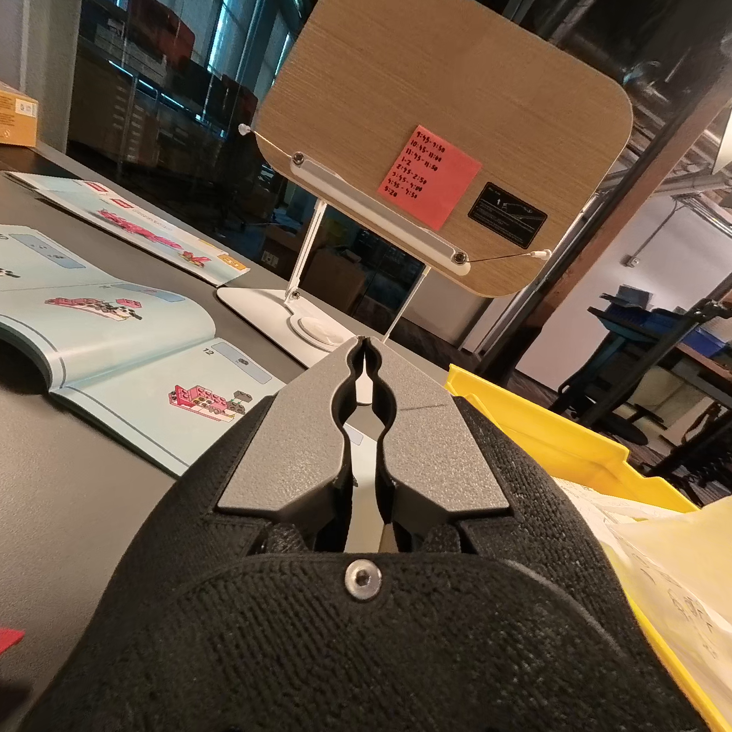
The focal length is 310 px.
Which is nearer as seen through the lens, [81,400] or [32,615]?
[32,615]

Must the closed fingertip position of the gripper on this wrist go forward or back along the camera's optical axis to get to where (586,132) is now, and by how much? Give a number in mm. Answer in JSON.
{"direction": "forward", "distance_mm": 148}

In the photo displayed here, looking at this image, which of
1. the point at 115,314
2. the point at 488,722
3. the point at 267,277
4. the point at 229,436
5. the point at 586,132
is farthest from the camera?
the point at 267,277

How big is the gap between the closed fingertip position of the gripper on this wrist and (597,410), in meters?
0.671

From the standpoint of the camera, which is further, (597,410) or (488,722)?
(597,410)

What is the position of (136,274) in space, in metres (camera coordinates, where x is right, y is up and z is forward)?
(-0.224, 0.089, 0.299)

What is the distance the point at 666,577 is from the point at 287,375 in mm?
274

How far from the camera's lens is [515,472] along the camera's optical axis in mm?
72

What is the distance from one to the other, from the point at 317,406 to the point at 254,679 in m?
0.060

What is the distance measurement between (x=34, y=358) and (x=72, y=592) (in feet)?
0.377

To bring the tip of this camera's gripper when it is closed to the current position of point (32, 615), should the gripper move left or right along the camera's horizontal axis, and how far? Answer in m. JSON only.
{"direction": "left", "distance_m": 0.107}

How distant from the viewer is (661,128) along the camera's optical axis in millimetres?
2353

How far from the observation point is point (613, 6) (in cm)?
220.1

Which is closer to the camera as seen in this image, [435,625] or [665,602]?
[435,625]

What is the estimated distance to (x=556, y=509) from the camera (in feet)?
0.211

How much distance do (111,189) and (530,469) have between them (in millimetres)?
637

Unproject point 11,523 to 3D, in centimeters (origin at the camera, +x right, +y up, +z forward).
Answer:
(-13.2, -5.8, 11.4)

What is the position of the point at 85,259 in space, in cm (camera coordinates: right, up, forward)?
(-25.3, 9.6, 27.8)

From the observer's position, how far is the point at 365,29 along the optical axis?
1.027 ft

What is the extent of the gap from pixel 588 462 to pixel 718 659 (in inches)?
6.54

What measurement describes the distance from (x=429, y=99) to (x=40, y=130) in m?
3.727

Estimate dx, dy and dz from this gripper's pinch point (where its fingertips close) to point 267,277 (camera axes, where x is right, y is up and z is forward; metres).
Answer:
(-0.158, 0.129, 0.339)

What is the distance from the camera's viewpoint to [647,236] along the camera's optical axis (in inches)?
159.83

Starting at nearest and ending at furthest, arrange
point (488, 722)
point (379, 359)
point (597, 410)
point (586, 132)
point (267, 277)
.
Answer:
point (488, 722) → point (379, 359) → point (586, 132) → point (267, 277) → point (597, 410)

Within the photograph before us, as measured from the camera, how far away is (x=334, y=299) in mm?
2839

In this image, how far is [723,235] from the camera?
397.5cm

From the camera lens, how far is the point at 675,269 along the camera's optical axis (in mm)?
4212
